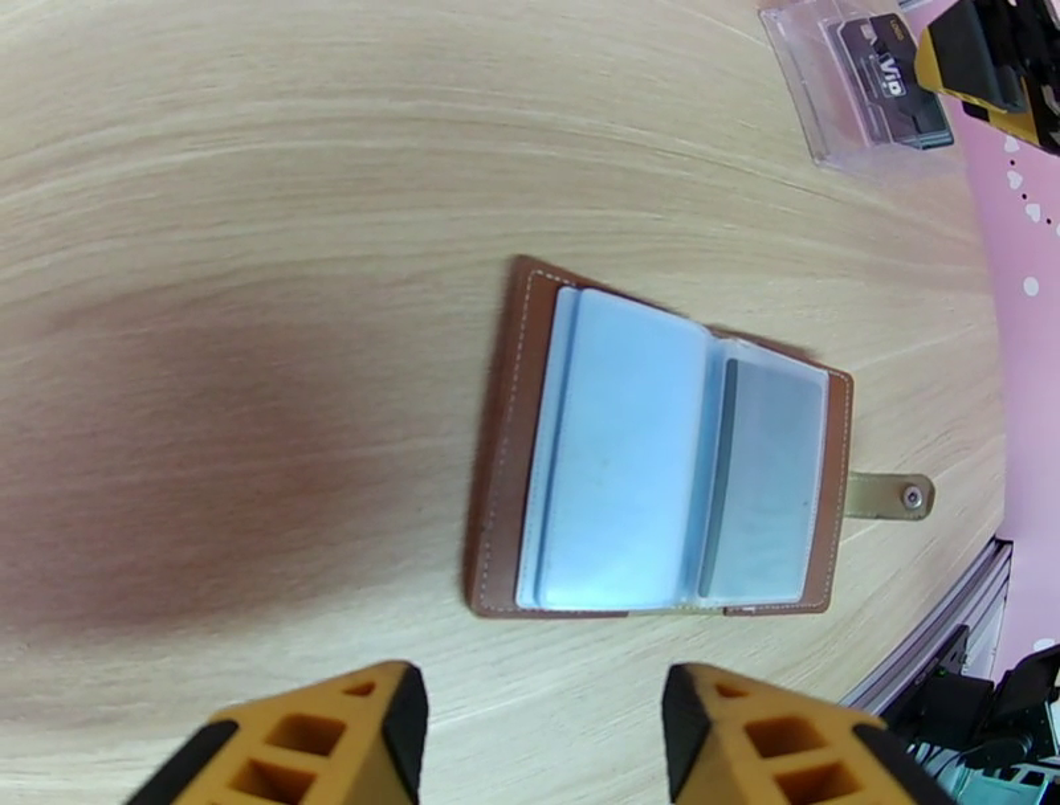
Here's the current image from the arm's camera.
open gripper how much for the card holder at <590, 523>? 0.095 metres.
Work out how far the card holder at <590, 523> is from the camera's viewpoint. 0.160 metres.
